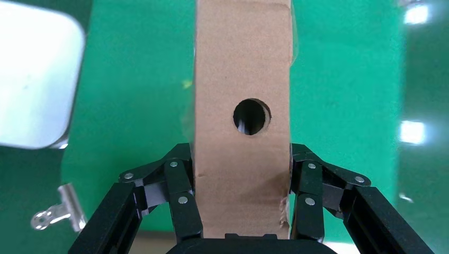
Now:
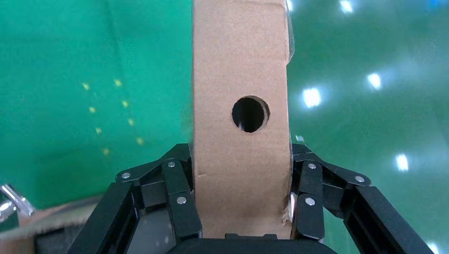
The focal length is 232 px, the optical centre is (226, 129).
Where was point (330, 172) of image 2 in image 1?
on the gripper
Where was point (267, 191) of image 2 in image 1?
moved
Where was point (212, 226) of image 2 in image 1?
moved
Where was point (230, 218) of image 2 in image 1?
moved
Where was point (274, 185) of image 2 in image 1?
moved
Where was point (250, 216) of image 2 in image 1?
moved
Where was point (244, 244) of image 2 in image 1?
on the gripper
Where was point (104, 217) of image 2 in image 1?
on the gripper
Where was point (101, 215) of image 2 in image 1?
on the gripper
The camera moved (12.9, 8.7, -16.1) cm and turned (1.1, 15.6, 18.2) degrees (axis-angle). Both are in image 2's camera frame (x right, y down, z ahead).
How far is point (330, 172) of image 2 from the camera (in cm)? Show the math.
Match in image 1: it moves with the camera, so can't triangulate
Estimated depth ≈ 11.7 cm
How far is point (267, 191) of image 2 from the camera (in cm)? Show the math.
Match in image 1: it moved, so can't triangulate
Estimated depth ≈ 11.8 cm
